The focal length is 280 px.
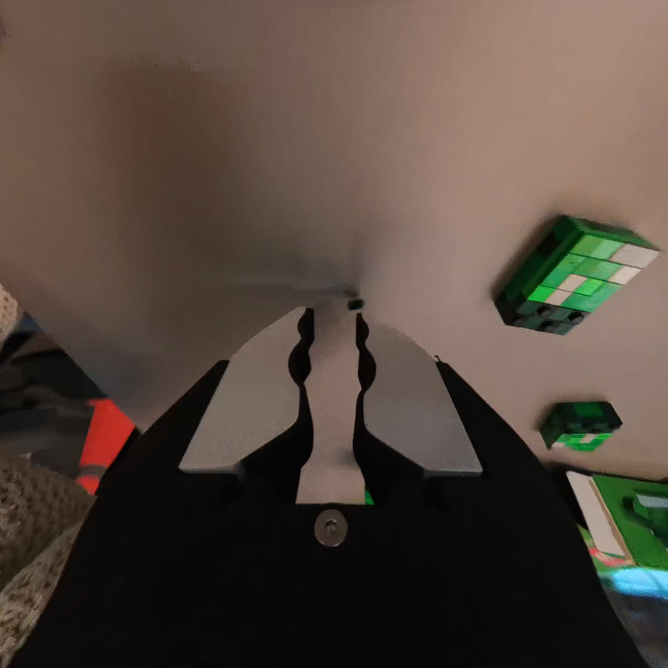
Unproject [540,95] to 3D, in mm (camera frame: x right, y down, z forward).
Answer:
(66, -76, 90)

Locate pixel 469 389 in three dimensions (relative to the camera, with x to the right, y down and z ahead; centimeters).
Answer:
(4.0, 1.7, 8.4)

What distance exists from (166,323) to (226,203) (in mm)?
102

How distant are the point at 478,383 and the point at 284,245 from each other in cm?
16.5

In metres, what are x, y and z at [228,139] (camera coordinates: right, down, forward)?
(-0.040, -0.074, 0.106)

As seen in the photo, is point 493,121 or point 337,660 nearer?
point 337,660

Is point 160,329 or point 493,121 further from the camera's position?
point 160,329

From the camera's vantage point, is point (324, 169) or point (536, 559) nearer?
point (536, 559)

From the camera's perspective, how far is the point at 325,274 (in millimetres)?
147

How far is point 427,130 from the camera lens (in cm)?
9.9

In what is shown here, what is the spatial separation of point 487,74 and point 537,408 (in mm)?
222

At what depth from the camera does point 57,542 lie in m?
0.182

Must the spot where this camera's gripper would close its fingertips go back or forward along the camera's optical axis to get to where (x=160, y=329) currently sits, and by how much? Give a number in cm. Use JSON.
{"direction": "forward", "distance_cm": 4.7}

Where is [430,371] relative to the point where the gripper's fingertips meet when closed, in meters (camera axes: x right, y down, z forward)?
(0.031, 0.022, -0.053)

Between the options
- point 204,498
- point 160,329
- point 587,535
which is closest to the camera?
point 204,498

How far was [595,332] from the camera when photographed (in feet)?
0.522

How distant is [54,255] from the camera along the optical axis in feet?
0.501

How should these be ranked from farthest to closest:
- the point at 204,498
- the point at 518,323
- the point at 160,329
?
the point at 160,329
the point at 518,323
the point at 204,498

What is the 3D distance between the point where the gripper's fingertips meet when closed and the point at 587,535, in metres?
0.315

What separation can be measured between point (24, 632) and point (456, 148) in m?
0.267

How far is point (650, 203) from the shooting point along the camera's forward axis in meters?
0.109

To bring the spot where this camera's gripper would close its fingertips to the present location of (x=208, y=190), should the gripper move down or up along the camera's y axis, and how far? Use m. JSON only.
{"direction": "up", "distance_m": 0.052}

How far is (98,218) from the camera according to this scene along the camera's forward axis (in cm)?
13.5

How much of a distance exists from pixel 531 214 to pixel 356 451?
11.8 cm

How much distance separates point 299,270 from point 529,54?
11.1 centimetres

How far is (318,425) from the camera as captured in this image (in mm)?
272

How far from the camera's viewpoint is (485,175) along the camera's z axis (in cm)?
10.8
